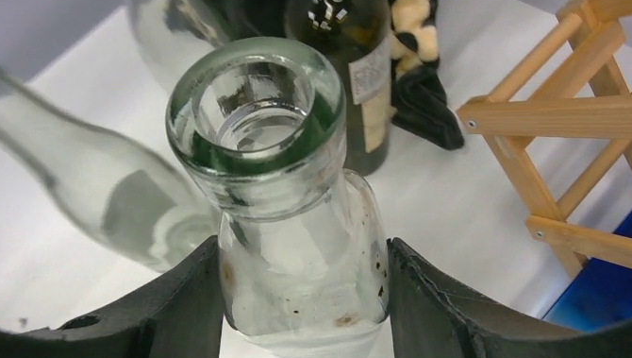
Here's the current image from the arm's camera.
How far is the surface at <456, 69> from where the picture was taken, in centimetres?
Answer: ~47.7 cm
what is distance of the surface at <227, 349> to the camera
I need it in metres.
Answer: ~0.377 m
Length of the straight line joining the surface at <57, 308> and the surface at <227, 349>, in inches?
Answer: ~7.9 in
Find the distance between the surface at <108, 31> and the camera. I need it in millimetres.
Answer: ~606 mm
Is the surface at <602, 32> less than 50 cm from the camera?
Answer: yes
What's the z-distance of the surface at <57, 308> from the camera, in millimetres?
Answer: ~423 mm
